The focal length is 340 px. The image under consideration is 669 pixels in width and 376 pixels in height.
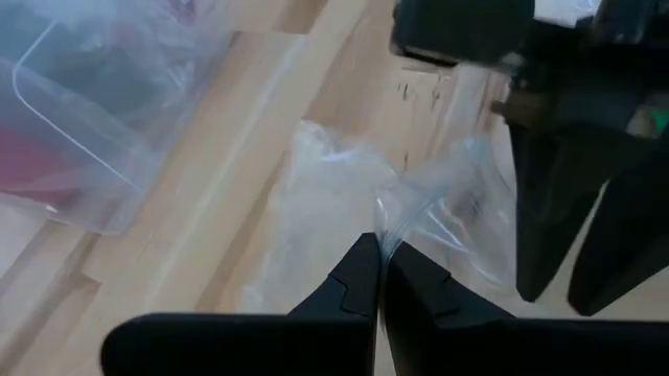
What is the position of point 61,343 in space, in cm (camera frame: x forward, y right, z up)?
(21.4, -17.7, -9.7)

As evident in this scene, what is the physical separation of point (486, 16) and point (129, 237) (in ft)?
0.838

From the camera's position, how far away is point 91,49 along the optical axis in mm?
204

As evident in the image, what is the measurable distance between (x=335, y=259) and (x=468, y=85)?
15.4 cm

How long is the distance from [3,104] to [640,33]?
0.833 feet

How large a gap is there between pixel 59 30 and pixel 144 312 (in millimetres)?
168

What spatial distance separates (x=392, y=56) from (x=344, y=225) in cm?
14.4

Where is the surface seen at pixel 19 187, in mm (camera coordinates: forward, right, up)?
(220, -209, 3)

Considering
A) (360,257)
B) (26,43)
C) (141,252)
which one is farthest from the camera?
(141,252)

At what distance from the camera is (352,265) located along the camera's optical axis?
0.078 metres

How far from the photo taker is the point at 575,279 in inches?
5.48

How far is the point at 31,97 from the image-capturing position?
0.174 metres

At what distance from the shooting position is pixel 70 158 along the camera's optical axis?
0.206 meters

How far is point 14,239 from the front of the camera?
263 millimetres

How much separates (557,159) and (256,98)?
0.746 feet

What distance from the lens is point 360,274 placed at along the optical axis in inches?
2.89

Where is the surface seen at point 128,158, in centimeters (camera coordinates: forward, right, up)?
(24.5, -15.3, 2.4)

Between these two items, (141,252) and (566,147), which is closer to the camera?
(566,147)

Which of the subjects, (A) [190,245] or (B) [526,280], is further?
(A) [190,245]

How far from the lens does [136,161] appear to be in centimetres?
25.3

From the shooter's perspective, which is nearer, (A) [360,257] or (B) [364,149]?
(A) [360,257]

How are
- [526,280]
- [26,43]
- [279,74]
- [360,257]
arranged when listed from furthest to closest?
[279,74] > [26,43] > [526,280] > [360,257]

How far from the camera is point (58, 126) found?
191 millimetres
